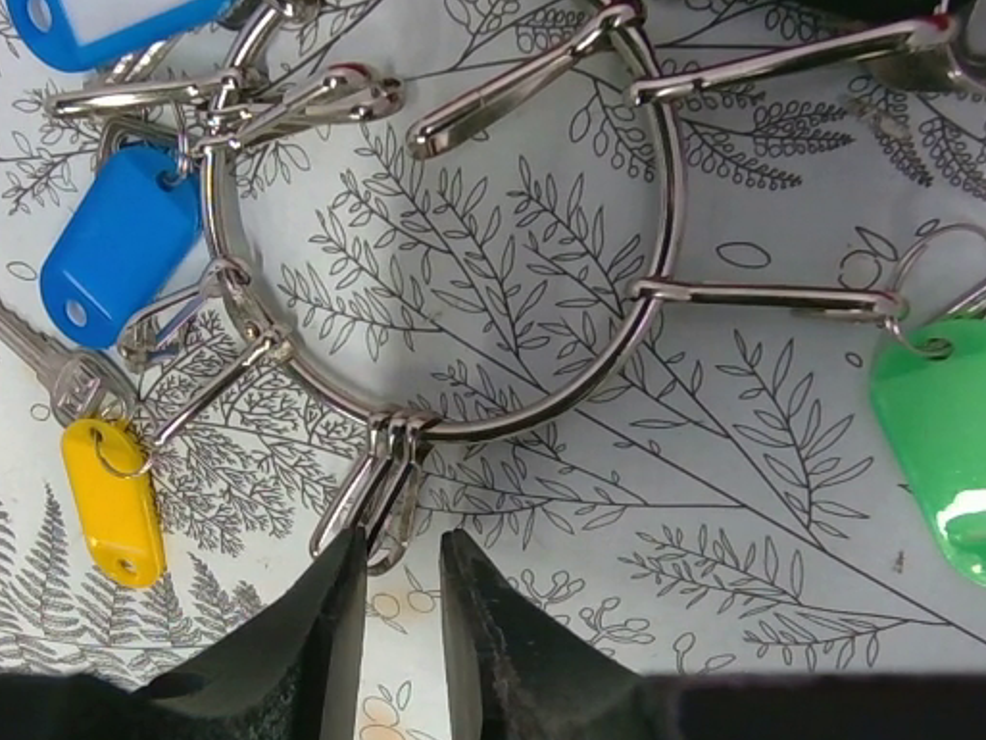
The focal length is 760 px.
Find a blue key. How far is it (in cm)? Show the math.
Location: (135, 225)
Edge pixels: (74, 216), (168, 279)
Size in pixels = √((168 − 74)² + (279 − 216)²) = 113 px
Actual size ≈ 2.3 cm
Distance = focal length × actual size / size in pixels = 760 × 2.3 / 113 = 15.5 cm
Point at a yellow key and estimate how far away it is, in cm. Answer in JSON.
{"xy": [118, 514], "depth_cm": 18.2}
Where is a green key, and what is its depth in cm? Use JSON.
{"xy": [946, 412], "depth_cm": 11.1}
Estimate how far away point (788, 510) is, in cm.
13.1
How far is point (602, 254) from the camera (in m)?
0.123
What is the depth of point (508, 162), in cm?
12.2
